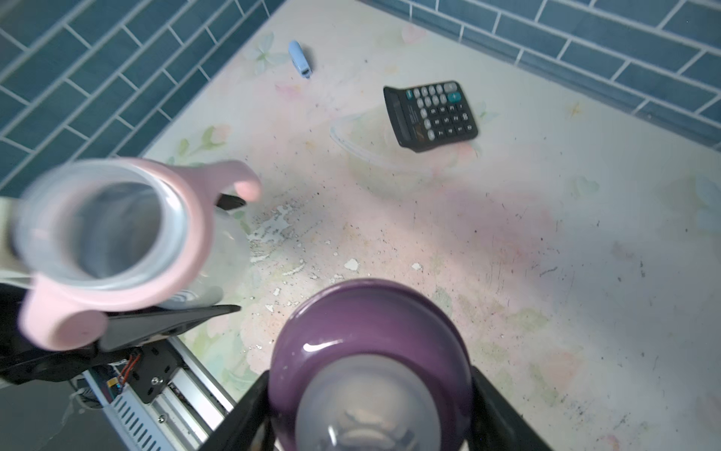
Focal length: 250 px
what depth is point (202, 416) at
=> Measured from the camera, point (202, 416) is 0.363 meters away.
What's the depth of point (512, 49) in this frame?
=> The camera depth at point (512, 49) is 0.496 meters.
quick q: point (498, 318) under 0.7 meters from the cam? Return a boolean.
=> true
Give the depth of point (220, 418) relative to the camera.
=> Relative to the camera, point (220, 418) sits at a depth of 0.360 meters.
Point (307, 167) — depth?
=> The camera is separated from point (307, 167) by 0.459 meters.
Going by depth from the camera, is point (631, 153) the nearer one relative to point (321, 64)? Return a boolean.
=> true
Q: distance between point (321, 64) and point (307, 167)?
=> As the crow flies, point (321, 64) to point (307, 167) is 0.227 meters.
